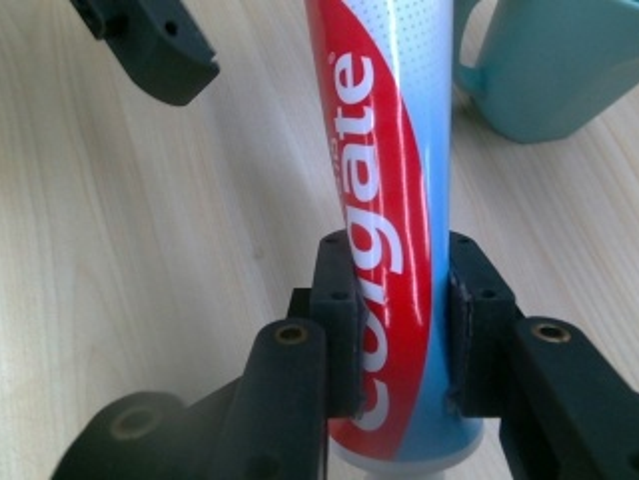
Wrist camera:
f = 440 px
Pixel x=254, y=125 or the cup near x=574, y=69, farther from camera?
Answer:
pixel x=254, y=125
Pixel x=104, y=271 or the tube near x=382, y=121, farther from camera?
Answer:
pixel x=104, y=271
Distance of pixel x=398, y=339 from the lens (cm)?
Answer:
7.9 cm
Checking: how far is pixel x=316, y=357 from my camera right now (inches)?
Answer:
2.5 in
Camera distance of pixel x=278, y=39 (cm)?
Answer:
26.3 cm
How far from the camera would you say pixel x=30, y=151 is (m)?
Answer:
0.233 m
